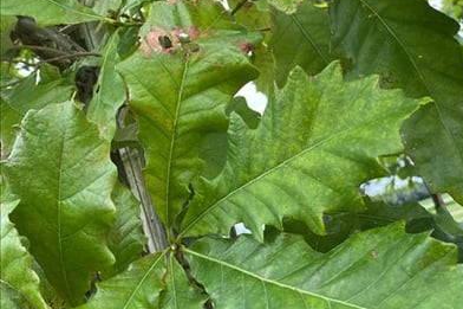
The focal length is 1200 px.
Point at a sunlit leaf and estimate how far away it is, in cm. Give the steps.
Position in the image: (300, 155)
Endpoints: (184, 229), (392, 94)
Size in the image = √((392 - 184)² + (229 - 94)²) = 248 px
Real size ≈ 13.0 cm
Distance = focal length · real size / size in the image = 1200 · 13.0 / 248 = 62.9 cm
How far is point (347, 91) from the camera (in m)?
0.623
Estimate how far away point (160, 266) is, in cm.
65.0
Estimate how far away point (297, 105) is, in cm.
63.1
